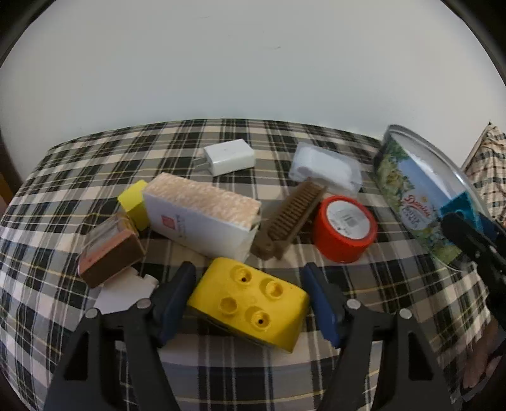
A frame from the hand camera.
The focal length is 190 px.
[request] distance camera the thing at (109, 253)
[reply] The distance between the lens and the thing at (109, 253) is 3.2 inches.
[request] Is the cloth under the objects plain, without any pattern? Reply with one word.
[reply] No
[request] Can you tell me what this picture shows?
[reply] Assorted small items, including yellow blocks, a brown brush, a white plug and a red round container, lie on a checked cloth in front of a plain pale wall, with dark gripper fingers in the foreground.
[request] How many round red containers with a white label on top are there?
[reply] Just one
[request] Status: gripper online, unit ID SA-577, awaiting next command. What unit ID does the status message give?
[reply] The unit ID is SA-577.
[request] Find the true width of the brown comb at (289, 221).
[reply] The physical width of the brown comb at (289, 221) comes out to 1.0 inches.
